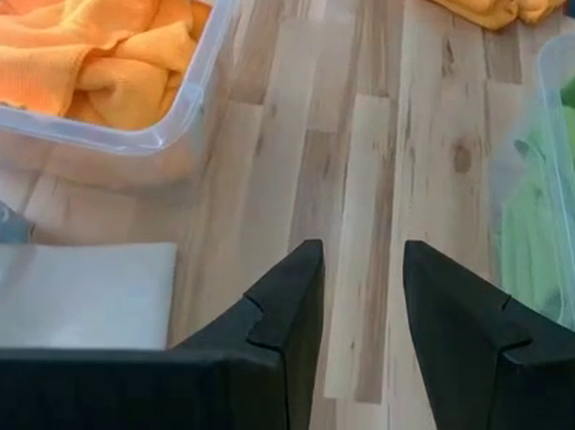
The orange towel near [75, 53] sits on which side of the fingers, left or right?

Left.

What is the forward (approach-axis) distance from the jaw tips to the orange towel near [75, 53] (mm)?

Roughly 189 millimeters.

